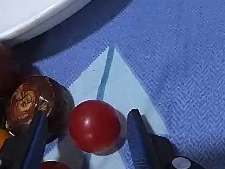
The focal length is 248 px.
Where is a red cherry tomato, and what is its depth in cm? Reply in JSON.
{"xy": [95, 131], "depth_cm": 11.2}
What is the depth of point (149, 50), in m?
0.15
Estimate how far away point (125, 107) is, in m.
0.13
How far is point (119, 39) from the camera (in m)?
0.17
